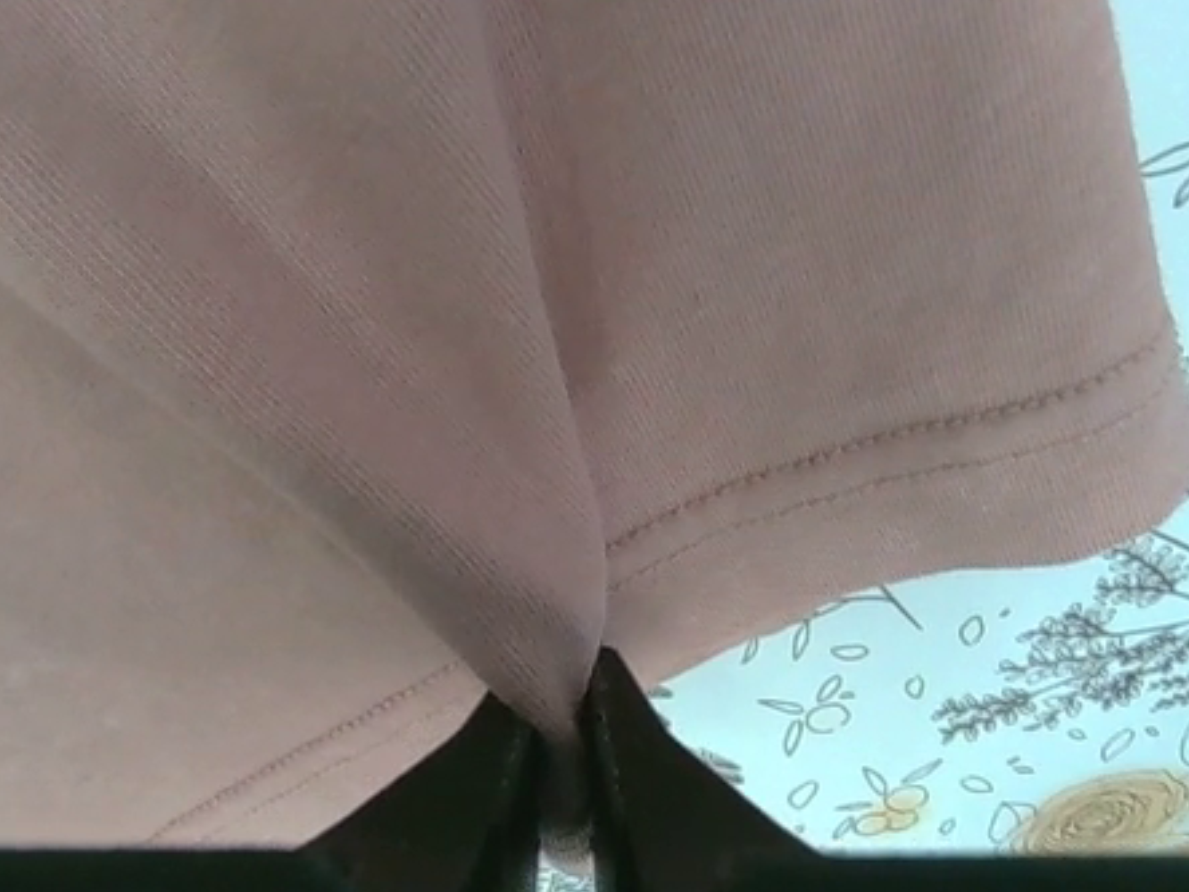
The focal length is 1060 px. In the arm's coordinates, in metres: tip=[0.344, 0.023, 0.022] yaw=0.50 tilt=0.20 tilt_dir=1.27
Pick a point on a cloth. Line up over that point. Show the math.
Cloth: pixel (295, 309)
Where the gripper would land: (564, 664)
Gap right in the picture ≈ -0.026 m
Gap up in the picture ≈ 0.062 m
Picture right, in the arm's axes = (cos(yaw), sin(yaw)) = (cos(0.50), sin(0.50)) = (0.878, 0.479)
Picture up, in the arm's axes = (-sin(yaw), cos(yaw)) = (-0.479, 0.878)
Move = gap right * picture right + gap up * picture up = -0.026 * (0.878, 0.479) + 0.062 * (-0.479, 0.878) = (-0.053, 0.042) m
Target = tip + move = (0.344, 0.023) + (-0.053, 0.042) = (0.291, 0.065) m
Distance to move = sqrt((-0.053)^2 + 0.042^2) = 0.068 m
Lined up already (within 0.02 m)? 0.068 >= 0.02, so no
